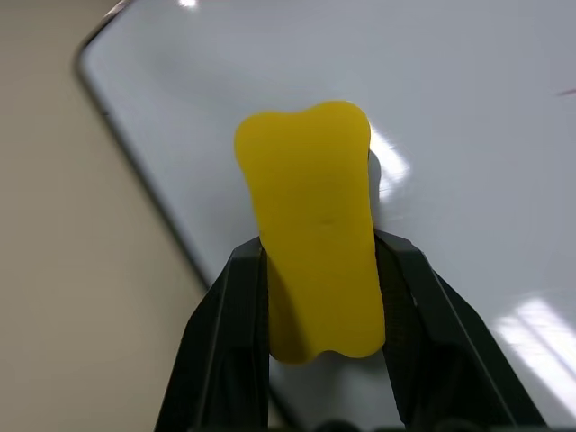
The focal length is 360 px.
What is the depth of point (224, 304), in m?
0.069
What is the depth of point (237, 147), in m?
0.094
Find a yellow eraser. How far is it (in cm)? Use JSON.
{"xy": [302, 161], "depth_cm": 9.1}
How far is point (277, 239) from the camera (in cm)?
9.0
